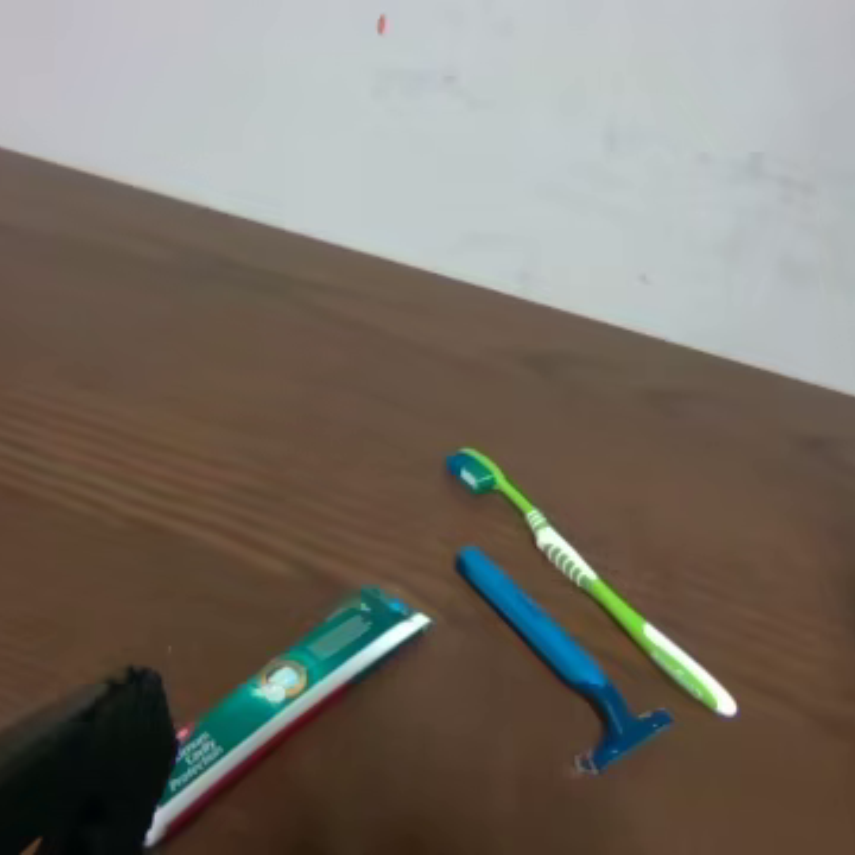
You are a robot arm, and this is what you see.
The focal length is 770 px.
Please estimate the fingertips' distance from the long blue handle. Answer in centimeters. about 24.0 centimeters
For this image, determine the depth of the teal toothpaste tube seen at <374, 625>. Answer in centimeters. about 29.6 centimeters
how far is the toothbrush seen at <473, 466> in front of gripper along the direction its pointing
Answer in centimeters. about 27.9 centimeters
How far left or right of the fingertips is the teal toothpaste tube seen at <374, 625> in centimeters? 5.5 centimeters left
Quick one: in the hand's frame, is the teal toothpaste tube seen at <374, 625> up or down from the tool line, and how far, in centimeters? 12.5 centimeters down
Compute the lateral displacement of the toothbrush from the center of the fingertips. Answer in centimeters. 2.4 centimeters left
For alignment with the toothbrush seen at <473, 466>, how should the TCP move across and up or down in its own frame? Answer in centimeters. 2.4 centimeters left and 12.1 centimeters down
